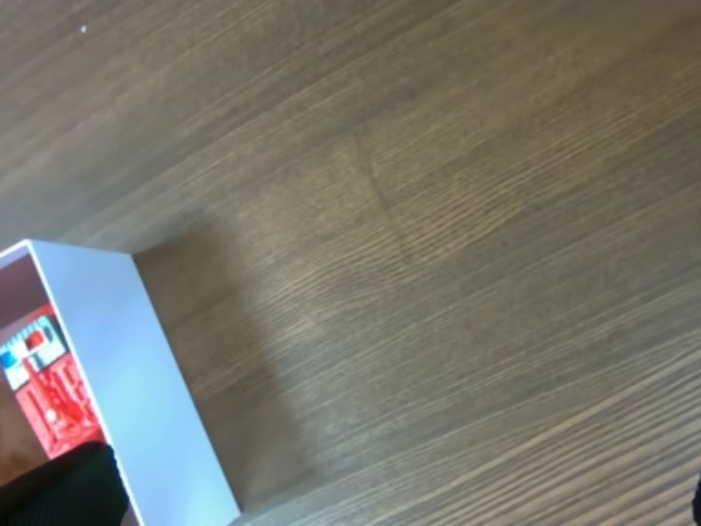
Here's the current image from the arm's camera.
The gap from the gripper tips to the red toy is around 318mm.
